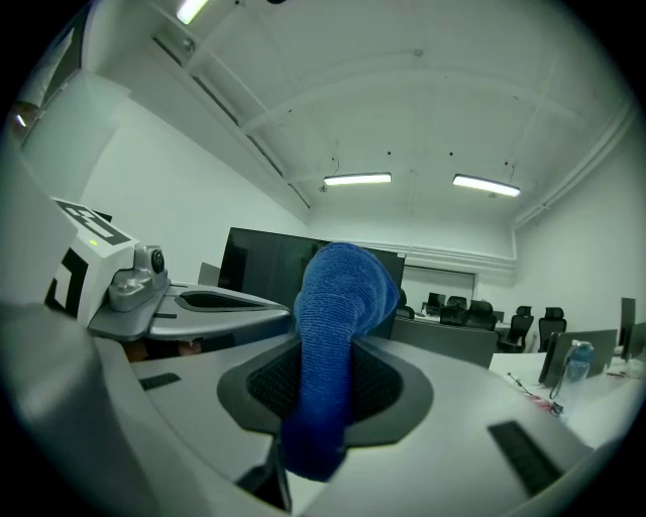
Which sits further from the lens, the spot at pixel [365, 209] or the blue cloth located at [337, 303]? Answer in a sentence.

That's the spot at pixel [365, 209].

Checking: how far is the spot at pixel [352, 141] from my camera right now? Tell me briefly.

2.26 m.

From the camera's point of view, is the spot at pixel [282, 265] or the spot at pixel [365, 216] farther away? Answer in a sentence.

The spot at pixel [365, 216] sits farther back.

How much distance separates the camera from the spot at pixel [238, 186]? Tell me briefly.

About 2.34 m from the camera.

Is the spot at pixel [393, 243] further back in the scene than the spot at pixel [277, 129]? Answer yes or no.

Yes.

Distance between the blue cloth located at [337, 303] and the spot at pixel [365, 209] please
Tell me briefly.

roughly 3.84 m

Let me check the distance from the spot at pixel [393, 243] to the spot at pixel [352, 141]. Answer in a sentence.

That's roughly 2.11 m.

